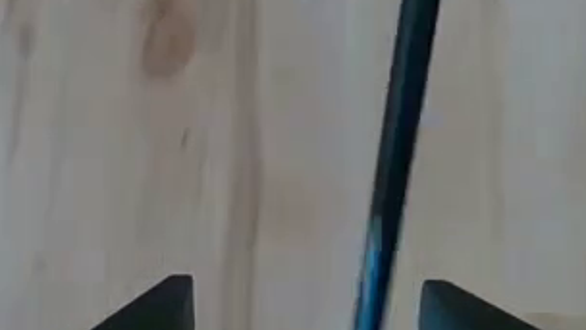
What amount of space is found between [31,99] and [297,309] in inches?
4.43

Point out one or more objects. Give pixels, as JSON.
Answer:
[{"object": "brush", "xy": [392, 207]}]

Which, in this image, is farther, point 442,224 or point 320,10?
point 320,10

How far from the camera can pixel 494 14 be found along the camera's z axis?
0.230 m

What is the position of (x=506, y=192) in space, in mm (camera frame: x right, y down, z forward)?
(70, 9, 209)

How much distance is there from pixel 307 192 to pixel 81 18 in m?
0.100

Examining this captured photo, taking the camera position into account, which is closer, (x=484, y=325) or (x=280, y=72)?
(x=484, y=325)

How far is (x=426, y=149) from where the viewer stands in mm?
212

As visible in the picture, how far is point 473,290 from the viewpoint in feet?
0.649

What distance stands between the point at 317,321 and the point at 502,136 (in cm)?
8.9

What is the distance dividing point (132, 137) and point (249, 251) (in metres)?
0.054

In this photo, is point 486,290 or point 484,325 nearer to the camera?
point 484,325

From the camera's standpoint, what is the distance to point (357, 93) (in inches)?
8.52

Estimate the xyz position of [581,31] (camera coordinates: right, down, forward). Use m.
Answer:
(0.102, -0.047, 0.230)

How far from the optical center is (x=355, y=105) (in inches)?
8.46

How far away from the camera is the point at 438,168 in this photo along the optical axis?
0.688 feet

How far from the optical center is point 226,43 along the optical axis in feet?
0.718

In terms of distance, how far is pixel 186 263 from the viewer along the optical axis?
0.636 feet
